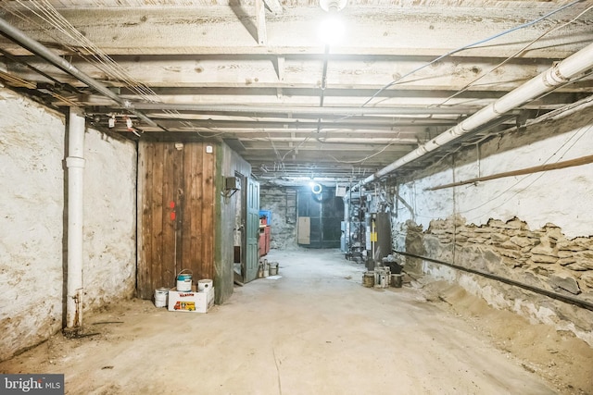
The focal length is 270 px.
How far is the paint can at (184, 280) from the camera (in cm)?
352.4
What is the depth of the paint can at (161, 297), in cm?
353.9
